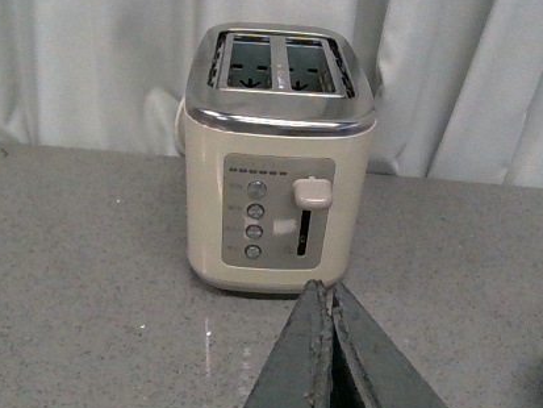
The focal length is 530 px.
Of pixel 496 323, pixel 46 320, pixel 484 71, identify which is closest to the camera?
pixel 46 320

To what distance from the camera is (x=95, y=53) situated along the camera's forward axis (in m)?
0.614

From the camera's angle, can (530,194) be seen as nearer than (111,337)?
No

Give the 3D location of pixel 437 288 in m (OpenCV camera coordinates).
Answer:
(0.161, 0.082, 0.509)

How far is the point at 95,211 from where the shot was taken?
0.578 m

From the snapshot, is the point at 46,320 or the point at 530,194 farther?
the point at 530,194

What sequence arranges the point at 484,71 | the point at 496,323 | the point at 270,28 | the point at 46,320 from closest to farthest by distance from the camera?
the point at 46,320 < the point at 496,323 < the point at 270,28 < the point at 484,71

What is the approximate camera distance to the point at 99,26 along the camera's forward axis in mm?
592

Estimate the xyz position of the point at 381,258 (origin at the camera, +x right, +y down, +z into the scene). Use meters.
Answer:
(0.114, 0.056, 0.543)

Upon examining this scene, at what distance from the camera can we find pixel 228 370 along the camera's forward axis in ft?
1.339

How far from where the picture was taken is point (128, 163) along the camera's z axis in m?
0.671

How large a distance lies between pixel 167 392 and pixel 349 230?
0.193 metres

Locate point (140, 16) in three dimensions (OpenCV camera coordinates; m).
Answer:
(-0.150, -0.213, 0.594)

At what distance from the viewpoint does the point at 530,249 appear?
0.575 m

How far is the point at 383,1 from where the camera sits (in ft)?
1.859

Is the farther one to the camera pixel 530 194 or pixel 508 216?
pixel 530 194

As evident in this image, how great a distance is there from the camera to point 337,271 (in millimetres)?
465

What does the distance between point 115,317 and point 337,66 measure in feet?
0.963

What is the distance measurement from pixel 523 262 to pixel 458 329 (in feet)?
0.477

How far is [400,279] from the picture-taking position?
20.34 inches

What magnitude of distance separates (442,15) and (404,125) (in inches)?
5.14

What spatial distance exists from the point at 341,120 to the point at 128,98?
0.357 metres

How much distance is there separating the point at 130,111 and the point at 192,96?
28.8cm
